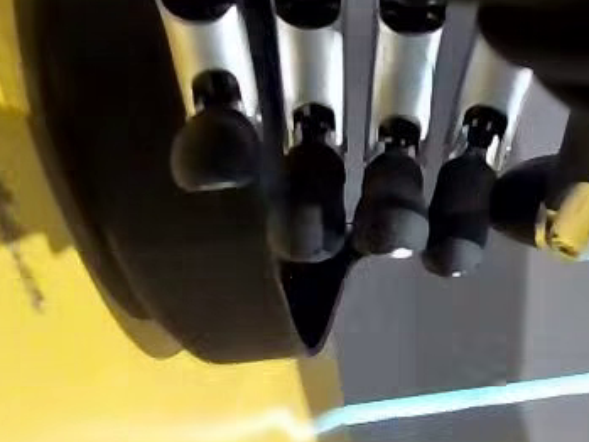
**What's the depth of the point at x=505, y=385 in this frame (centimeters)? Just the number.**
75.5

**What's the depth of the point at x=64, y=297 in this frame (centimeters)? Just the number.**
16.5

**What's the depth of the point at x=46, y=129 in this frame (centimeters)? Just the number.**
17.3

